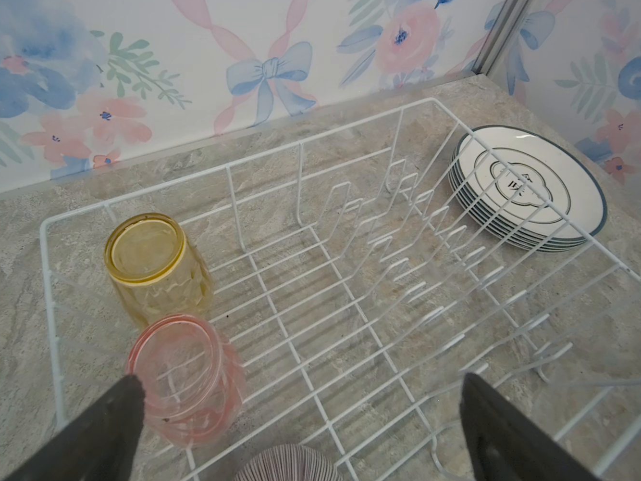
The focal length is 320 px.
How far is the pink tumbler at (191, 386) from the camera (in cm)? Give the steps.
Real size ≈ 9.2 cm
Edges: (164, 317), (212, 440)
Size in pixels = √((212 − 164)² + (440 − 317)²) = 132 px
Depth = focal length × real size ÷ size in pixels = 320 × 9.2 ÷ 132 = 22.3 cm
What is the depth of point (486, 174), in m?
0.469
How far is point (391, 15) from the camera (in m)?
0.535
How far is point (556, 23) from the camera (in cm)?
59.5
